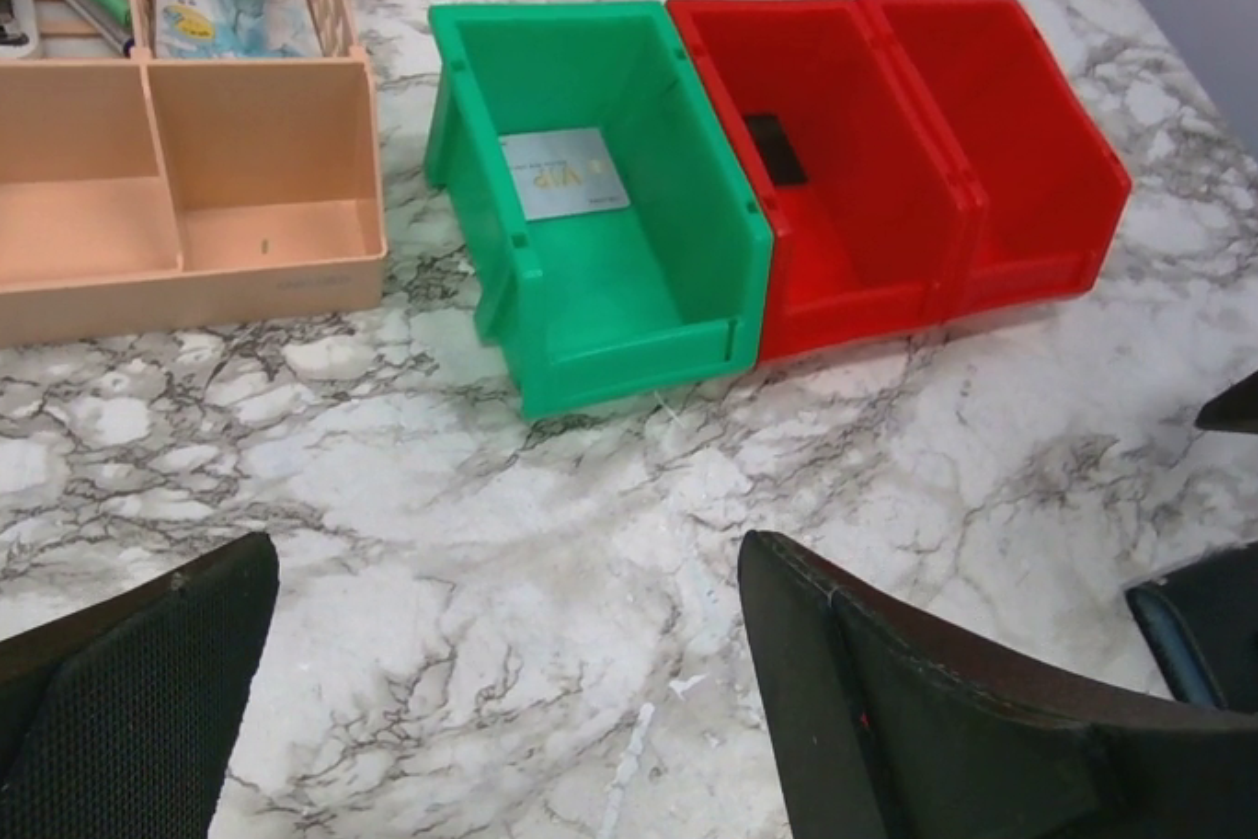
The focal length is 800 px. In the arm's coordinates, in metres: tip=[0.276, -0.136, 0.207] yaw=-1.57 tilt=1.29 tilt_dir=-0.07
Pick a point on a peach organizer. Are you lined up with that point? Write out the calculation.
Peach organizer: pixel (21, 201)
Where the gripper would land if lowered vertically: (408, 680)
Gap right in the image: about -0.174 m
Gap up in the image: about 0.182 m
Image right, in the arm's axes = (cos(yaw), sin(yaw)) = (cos(-1.57), sin(-1.57)) = (0.001, -1.000)
Image up, in the arm's axes = (-sin(yaw), cos(yaw)) = (1.000, 0.001)
Move = gap right * image right + gap up * image up = -0.174 * (0.001, -1.000) + 0.182 * (1.000, 0.001) = (0.182, 0.174) m
New position = tip + move = (0.276, -0.136) + (0.182, 0.174) = (0.458, 0.038) m
Length of the move = sqrt(0.182^2 + 0.174^2) = 0.252 m
Lined up (within 0.02 m)? 0.252 >= 0.02, so no
